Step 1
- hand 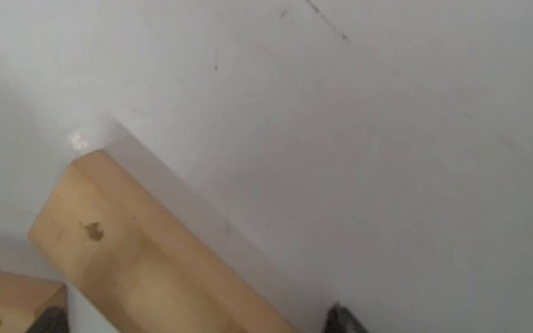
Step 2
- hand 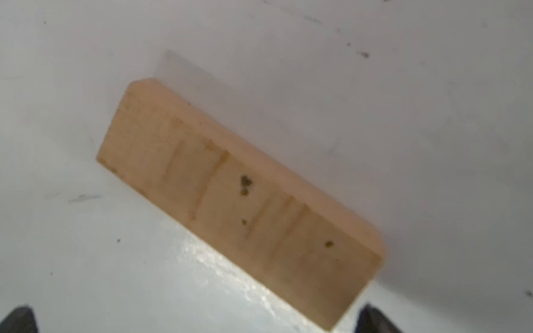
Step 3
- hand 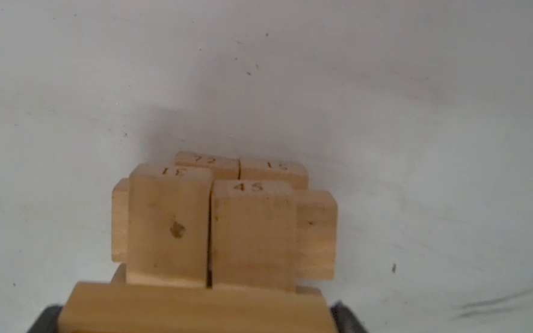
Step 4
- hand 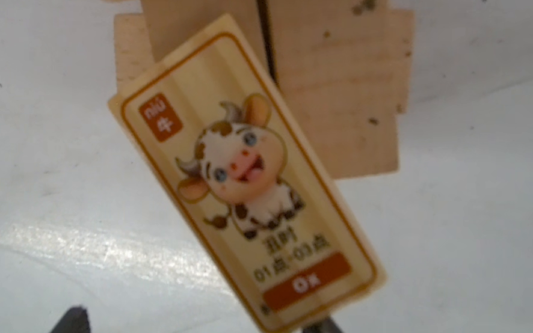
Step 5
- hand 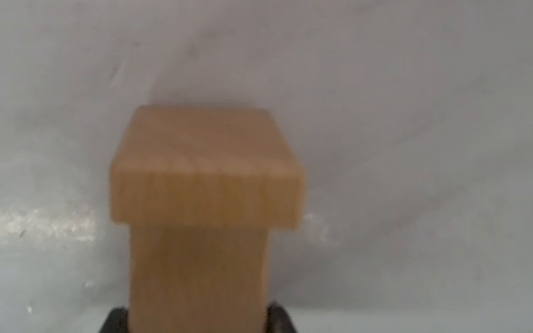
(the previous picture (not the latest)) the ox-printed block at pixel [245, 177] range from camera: 8 cm
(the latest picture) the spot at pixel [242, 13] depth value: 8 cm
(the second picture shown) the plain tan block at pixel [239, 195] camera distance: 11 cm
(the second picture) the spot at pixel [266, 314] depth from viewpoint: 13 cm
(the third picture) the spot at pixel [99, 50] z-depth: 15 cm
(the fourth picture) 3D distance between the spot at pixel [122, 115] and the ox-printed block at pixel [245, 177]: 3 cm
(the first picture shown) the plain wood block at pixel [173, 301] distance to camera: 10 cm
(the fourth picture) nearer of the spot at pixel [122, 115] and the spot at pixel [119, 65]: the spot at pixel [122, 115]
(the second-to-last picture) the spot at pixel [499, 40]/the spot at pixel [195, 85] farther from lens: the spot at pixel [499, 40]
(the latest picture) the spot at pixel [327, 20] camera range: 9 cm
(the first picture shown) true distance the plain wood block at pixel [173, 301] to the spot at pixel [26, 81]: 7 cm
